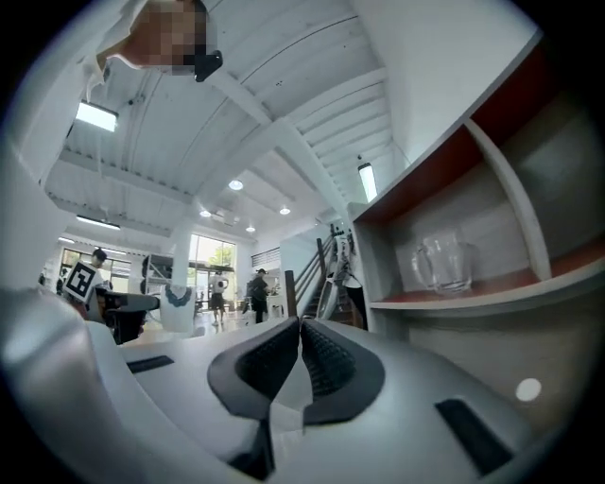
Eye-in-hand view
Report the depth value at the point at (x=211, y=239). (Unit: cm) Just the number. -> 505
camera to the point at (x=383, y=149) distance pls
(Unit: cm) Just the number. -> 182
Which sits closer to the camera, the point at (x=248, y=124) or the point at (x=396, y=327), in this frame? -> point at (x=396, y=327)
